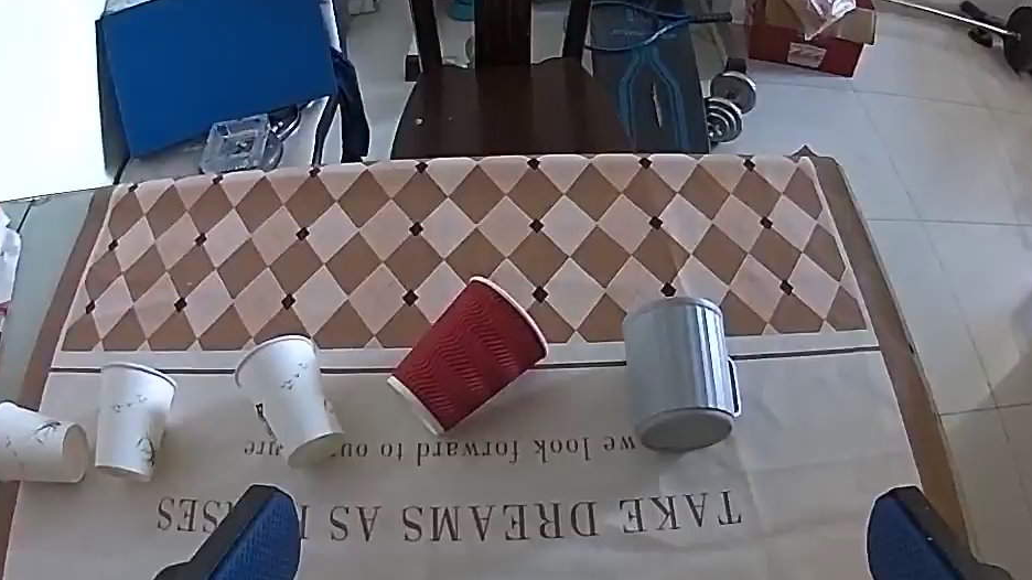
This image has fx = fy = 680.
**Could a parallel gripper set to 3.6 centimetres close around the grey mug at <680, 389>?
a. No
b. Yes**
a.

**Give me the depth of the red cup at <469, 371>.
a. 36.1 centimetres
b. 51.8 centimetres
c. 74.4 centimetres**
b.

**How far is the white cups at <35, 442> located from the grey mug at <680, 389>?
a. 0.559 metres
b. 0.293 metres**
a.

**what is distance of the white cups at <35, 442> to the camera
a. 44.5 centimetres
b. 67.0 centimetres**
a.

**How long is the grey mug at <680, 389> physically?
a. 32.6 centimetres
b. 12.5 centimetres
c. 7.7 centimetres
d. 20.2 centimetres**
b.

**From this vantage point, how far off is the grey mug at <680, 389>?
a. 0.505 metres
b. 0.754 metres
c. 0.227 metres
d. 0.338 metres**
a.

